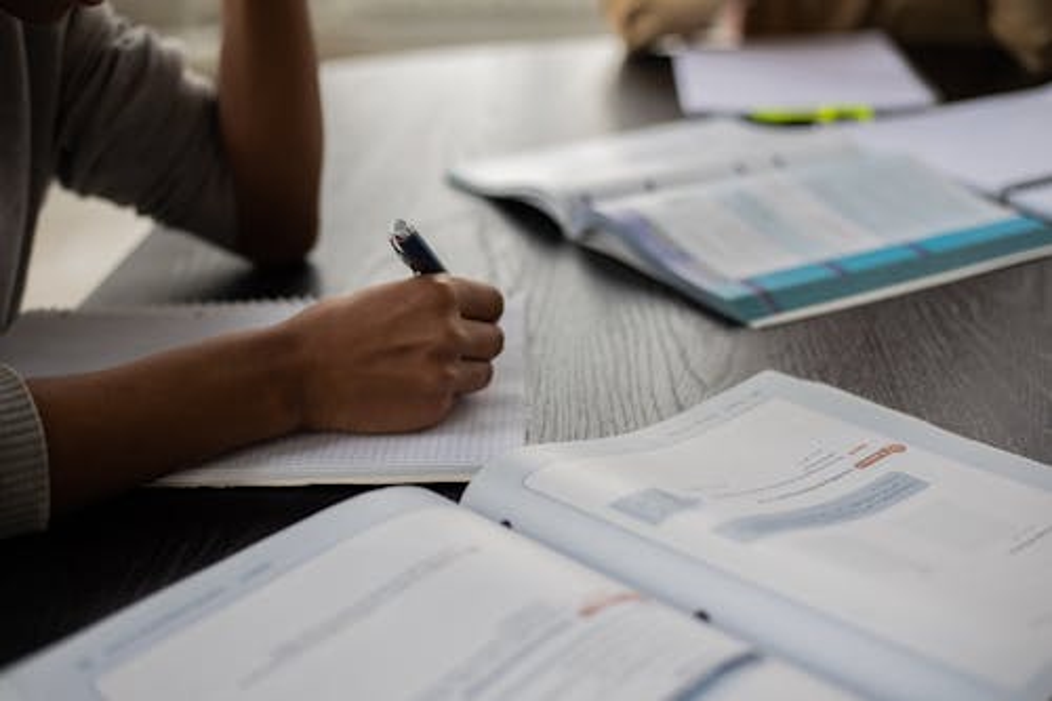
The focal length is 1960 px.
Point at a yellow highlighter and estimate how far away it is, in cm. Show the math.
Location: (815, 114)
Edges: (750, 116), (874, 112)
Span in pixels = √((874 − 750)² + (116 − 112)²) = 124 px
True span ≈ 11.5 cm
Distance from the camera = focal length × true span ÷ span in pixels = 1960 × 11.5 ÷ 124 = 181.8 cm
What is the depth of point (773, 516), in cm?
110.7
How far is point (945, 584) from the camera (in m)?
1.052
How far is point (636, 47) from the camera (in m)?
2.073
